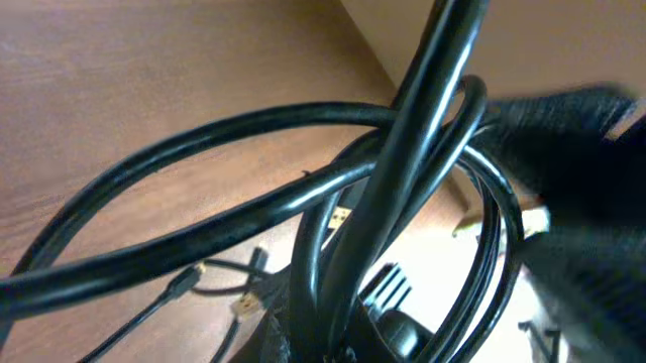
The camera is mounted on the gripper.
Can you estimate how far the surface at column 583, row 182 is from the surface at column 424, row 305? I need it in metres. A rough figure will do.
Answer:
0.53 m
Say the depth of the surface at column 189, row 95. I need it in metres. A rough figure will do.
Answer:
0.51 m
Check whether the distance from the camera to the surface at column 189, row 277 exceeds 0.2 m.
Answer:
Yep
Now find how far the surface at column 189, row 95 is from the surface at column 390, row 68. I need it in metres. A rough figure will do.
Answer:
0.54 m
